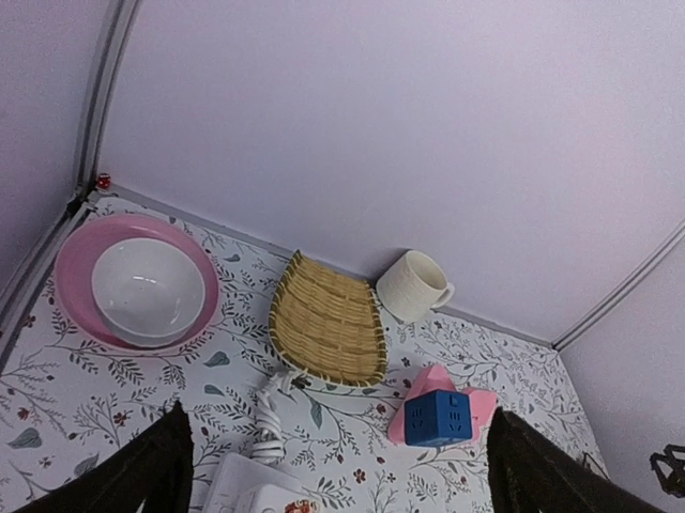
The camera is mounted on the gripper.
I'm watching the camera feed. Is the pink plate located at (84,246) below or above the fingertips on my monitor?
The pink plate located at (84,246) appears above the fingertips in the 2D image.

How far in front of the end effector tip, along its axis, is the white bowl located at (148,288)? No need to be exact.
The remaining forward travel before the fingers are even with the white bowl is 10 inches.

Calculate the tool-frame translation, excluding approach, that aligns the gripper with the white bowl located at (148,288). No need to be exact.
The sideways and vertical offset from the gripper's axis to the white bowl located at (148,288) is 8 inches to the left and 4 inches down.

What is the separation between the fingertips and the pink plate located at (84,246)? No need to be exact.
The distance separating the pink plate located at (84,246) from the fingertips is 16 inches.

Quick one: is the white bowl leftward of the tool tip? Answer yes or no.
Yes.

